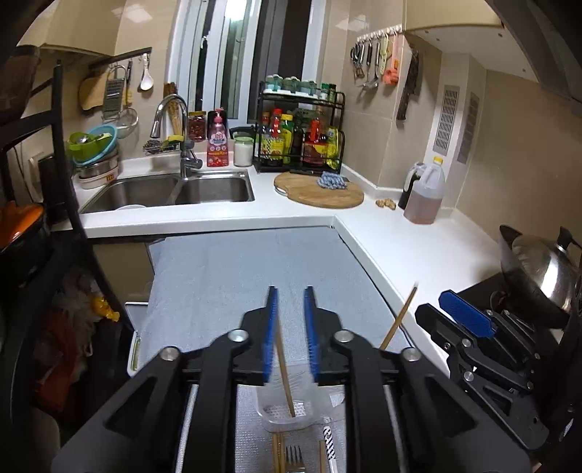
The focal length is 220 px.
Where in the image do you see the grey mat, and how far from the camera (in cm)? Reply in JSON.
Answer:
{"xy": [247, 277], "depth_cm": 49.4}

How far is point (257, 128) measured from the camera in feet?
3.230

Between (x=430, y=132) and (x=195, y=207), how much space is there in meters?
0.934

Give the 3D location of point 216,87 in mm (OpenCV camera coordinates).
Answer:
(-393, -783, 936)

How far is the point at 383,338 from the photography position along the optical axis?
38.1 centimetres

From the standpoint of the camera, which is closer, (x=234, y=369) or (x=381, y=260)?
(x=234, y=369)

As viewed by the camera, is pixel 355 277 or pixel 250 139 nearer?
pixel 355 277

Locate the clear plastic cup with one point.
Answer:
[309, 412]

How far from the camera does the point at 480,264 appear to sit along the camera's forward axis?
1.779 ft

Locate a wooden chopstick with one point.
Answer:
(284, 375)

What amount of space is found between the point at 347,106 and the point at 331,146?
0.738 ft

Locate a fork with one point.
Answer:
[294,459]

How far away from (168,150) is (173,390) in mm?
998

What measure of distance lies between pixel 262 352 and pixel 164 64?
4.022 feet

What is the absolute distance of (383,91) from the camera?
0.680 m

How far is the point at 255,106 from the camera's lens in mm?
1036

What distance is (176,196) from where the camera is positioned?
75.7cm

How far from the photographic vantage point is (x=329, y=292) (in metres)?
0.480

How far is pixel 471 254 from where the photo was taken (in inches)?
23.27

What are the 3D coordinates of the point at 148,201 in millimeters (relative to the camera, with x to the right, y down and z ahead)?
(-666, -165, 883)

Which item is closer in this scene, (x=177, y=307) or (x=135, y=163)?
(x=177, y=307)
